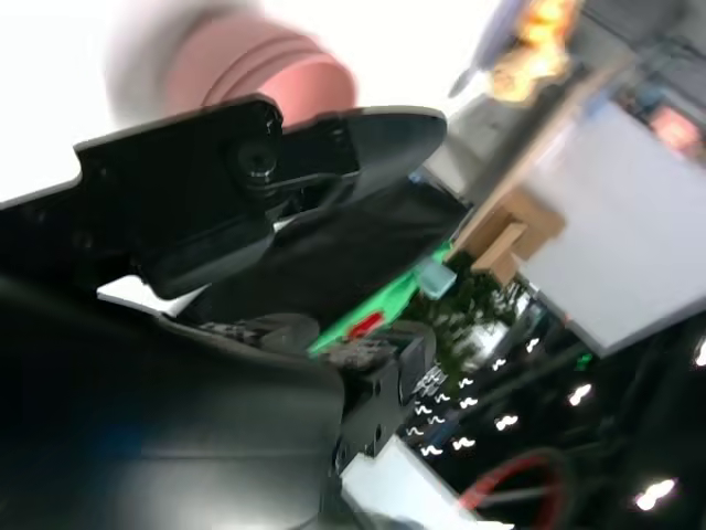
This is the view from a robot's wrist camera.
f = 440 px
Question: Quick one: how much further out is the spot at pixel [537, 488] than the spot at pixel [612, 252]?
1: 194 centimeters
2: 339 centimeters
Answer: 1: 194 centimeters

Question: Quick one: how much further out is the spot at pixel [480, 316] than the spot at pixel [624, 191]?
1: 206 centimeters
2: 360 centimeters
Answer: 1: 206 centimeters

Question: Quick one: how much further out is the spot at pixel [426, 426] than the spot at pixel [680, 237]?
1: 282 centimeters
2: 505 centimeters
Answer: 1: 282 centimeters

